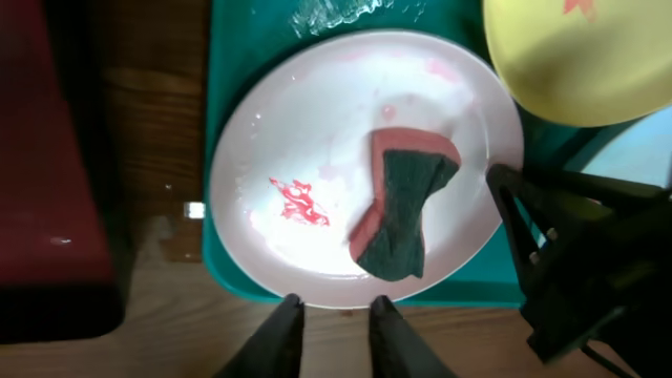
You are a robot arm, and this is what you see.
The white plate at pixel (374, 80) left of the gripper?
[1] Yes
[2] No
2
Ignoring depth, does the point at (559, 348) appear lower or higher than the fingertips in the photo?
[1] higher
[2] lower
2
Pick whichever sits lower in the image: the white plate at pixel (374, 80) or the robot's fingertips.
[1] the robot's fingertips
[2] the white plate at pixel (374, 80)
1
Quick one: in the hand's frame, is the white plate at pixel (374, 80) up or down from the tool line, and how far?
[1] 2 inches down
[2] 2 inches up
2
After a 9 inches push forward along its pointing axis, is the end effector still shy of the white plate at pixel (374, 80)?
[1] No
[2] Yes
1
